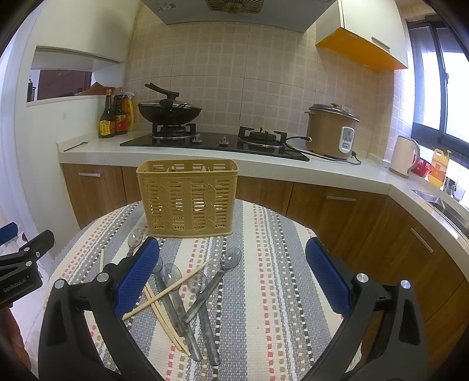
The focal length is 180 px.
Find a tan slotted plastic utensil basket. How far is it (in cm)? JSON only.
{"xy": [188, 198], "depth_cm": 32.0}
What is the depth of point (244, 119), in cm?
102.5
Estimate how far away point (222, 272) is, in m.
0.287
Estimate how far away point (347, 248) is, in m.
0.691
